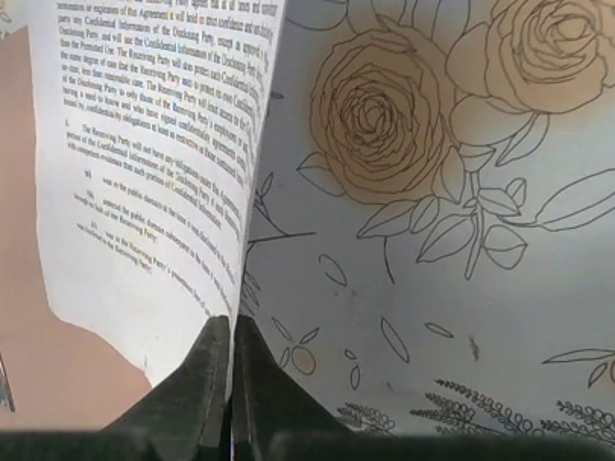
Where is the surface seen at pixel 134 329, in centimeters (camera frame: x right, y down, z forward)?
(-7.0, 4.0, 23.5)

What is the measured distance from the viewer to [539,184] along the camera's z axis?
0.125 meters

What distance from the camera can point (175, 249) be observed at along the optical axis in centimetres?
20.2

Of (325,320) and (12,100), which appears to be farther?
(12,100)

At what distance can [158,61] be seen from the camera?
0.608ft

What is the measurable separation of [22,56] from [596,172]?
221 millimetres

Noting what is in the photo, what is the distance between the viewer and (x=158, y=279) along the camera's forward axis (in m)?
0.213

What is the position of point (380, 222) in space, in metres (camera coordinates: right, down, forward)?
(0.018, -0.002, 0.151)

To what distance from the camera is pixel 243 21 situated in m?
0.160

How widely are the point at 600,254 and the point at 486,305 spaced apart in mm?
27

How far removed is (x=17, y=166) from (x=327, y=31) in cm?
18.4

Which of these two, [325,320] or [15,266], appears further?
[15,266]

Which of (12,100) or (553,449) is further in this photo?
(12,100)

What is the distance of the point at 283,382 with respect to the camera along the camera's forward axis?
98 mm

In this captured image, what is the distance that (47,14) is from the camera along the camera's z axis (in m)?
0.220

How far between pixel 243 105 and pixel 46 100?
0.113m

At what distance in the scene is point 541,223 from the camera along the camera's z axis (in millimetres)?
127

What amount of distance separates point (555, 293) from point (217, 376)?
7.3cm

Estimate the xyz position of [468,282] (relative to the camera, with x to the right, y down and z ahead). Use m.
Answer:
(0.036, 0.012, 0.140)

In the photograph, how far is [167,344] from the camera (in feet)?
0.724

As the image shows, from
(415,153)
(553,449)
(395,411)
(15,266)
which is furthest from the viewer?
(15,266)

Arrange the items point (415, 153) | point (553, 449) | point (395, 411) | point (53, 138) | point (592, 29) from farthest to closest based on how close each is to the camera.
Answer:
point (53, 138) → point (395, 411) → point (415, 153) → point (592, 29) → point (553, 449)
